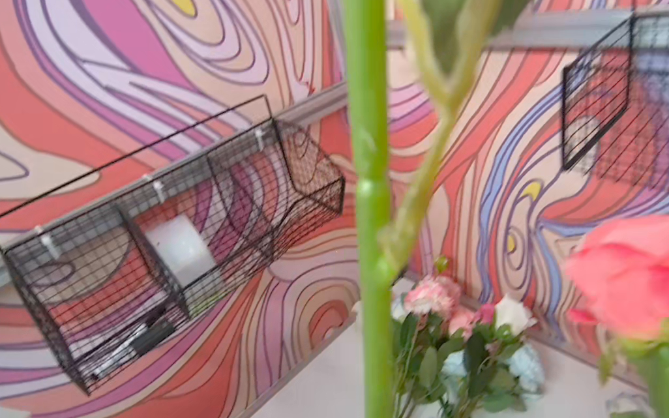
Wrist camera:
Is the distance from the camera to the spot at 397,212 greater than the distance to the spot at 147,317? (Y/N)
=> N
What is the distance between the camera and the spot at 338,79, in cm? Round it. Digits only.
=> 75
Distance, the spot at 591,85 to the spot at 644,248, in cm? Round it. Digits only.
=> 40
